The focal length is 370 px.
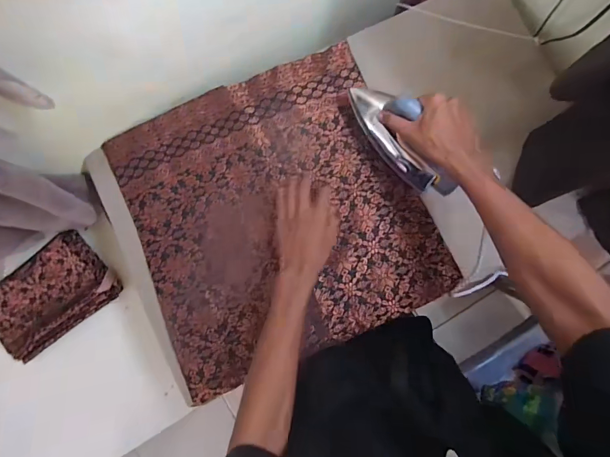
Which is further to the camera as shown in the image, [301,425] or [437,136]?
[437,136]

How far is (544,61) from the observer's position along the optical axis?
0.653 metres

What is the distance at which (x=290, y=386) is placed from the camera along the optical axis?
0.468m

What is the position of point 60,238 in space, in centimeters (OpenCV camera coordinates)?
(-51.7, 2.2, 75.7)

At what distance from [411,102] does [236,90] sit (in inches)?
12.34

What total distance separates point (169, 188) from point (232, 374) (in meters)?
0.343

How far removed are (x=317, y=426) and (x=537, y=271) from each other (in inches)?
11.92

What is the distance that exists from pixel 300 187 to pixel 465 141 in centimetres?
24.3

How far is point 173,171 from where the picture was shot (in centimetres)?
66.2

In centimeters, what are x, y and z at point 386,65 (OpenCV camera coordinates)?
(14.8, -30.1, 69.2)

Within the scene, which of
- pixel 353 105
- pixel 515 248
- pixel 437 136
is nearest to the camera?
pixel 515 248

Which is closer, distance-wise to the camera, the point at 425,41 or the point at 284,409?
the point at 284,409

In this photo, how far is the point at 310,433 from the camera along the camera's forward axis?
43.7cm

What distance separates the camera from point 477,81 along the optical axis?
677mm

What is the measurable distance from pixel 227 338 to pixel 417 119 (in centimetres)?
45.4

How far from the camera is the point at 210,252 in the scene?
2.111 ft

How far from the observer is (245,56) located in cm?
66.5

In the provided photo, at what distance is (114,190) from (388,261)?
511 mm

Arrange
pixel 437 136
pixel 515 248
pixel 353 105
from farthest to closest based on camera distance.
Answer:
1. pixel 353 105
2. pixel 437 136
3. pixel 515 248

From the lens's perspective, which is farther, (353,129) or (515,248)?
(353,129)

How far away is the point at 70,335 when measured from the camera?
768 millimetres

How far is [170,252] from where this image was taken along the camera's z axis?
0.644 meters

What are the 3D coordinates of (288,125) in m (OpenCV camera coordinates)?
(-0.031, -0.185, 0.662)
